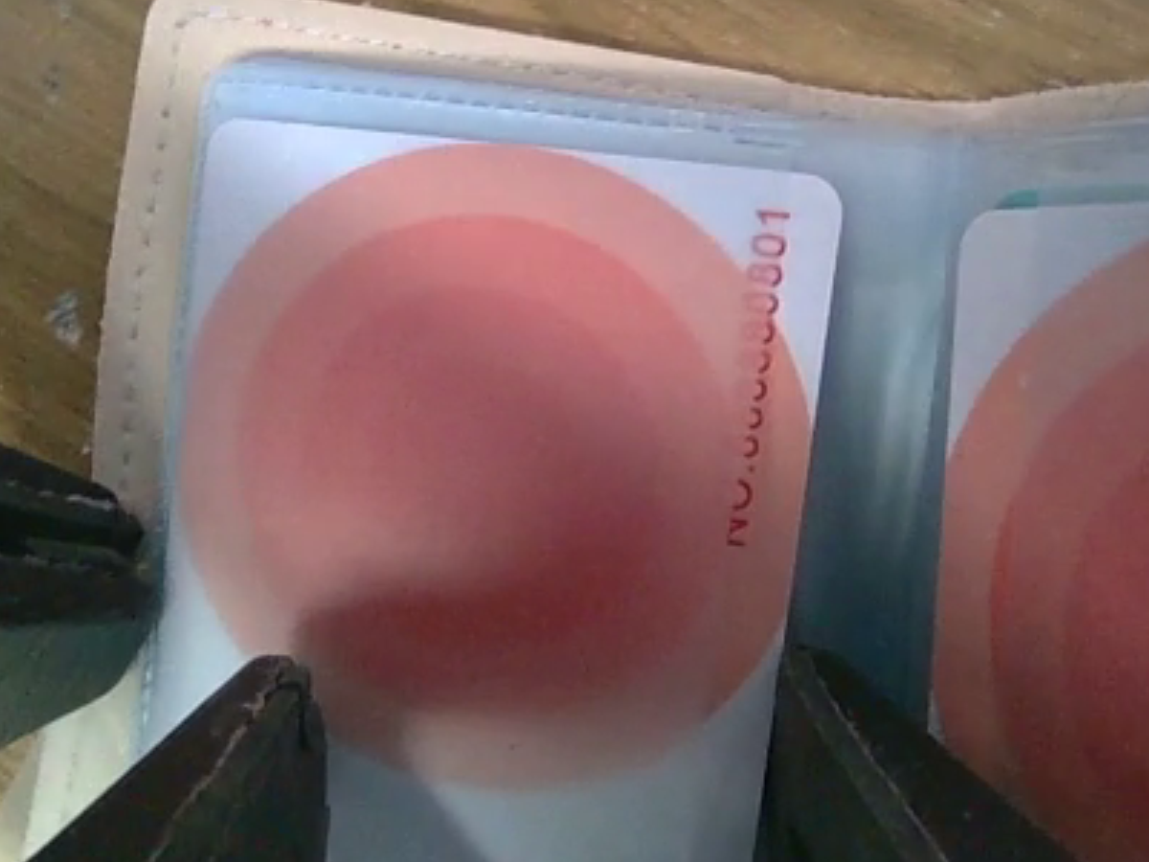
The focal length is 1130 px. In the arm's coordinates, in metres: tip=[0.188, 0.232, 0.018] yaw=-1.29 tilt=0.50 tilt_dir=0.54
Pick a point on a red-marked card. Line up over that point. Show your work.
Red-marked card: at (504, 383)
Where the gripper would land: (541, 718)
Error right in the image ~ -0.002 m
Error up in the image ~ 0.029 m
Image right, in the arm's axes = (cos(yaw), sin(yaw)) = (cos(-1.29), sin(-1.29)) = (0.277, -0.961)
Image up, in the arm's axes = (-sin(yaw), cos(yaw)) = (0.961, 0.277)
Move = error right * image right + error up * image up = -0.002 * (0.277, -0.961) + 0.029 * (0.961, 0.277) = (0.027, 0.010) m
New position = tip + move = (0.188, 0.232) + (0.027, 0.010) = (0.215, 0.242) m
Length of the move = sqrt(0.027**2 + 0.010**2) = 0.029 m
Lined up before the move (within 0.02 m)? 0.029 >= 0.02, so no
